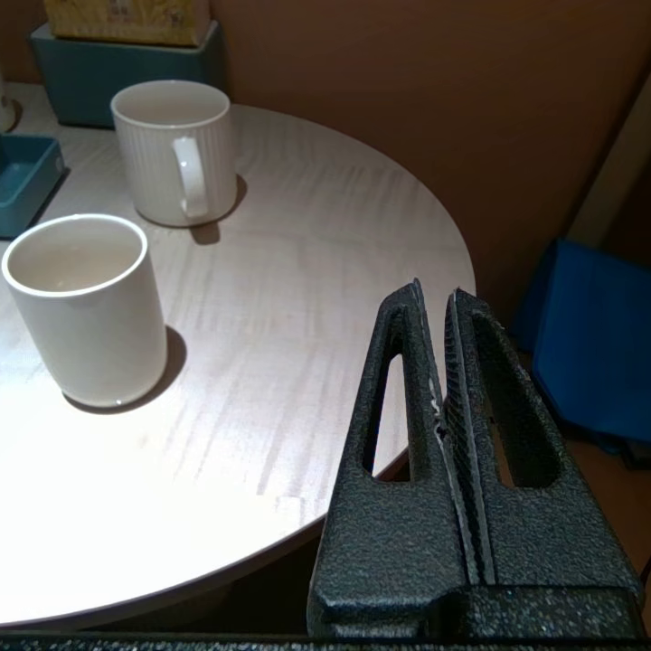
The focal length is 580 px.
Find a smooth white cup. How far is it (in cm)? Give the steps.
Location: (165, 191)
Edge pixels: (168, 80), (184, 226)
Size in the image = √((184 - 168)² + (226 - 80)²) = 147 px
Physical size ≈ 13.1 cm
Distance from the camera = focal length × physical size / size in the image = 580 × 13.1 / 147 = 51.7 cm
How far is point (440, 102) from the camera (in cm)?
73.9
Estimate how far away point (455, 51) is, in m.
0.693
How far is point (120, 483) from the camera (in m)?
0.331
